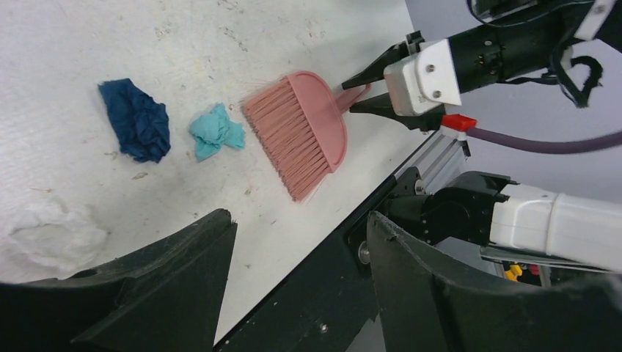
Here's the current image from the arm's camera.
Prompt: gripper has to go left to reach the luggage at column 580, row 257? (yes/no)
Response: can't see any luggage

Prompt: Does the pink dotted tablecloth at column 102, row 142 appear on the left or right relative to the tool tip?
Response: no pink dotted tablecloth in view

